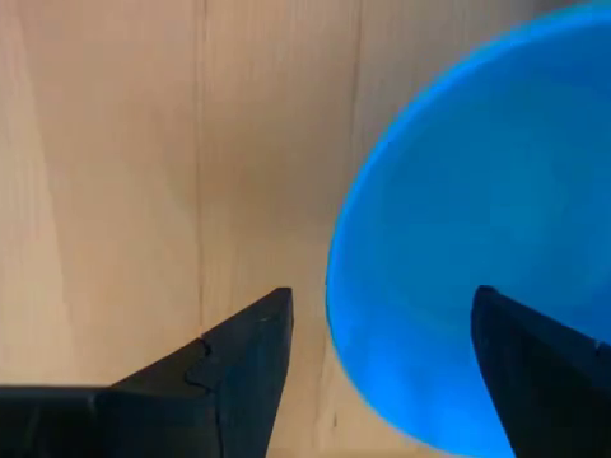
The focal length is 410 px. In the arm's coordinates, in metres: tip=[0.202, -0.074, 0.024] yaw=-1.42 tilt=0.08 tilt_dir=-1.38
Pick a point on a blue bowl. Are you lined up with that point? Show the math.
Blue bowl: at (544, 188)
Spot straight below the gripper: (356, 265)
Gap right in the picture ≈ 0.061 m
Gap up in the picture ≈ 0.023 m
Picture right, in the arm's axes = (cos(yaw), sin(yaw)) = (cos(-1.42), sin(-1.42)) = (0.150, -0.989)
Picture up, in the arm's axes = (-sin(yaw), cos(yaw)) = (0.989, 0.150)
Move = gap right * picture right + gap up * picture up = 0.061 * (0.150, -0.989) + 0.023 * (0.989, 0.150) = (0.032, -0.057) m
New position = tip + move = (0.202, -0.074) + (0.032, -0.057) = (0.234, -0.131) m
Distance to move = sqrt(0.032^2 + (-0.057)^2) = 0.065 m
Lined up (within 0.02 m)? 0.065 >= 0.02, so no
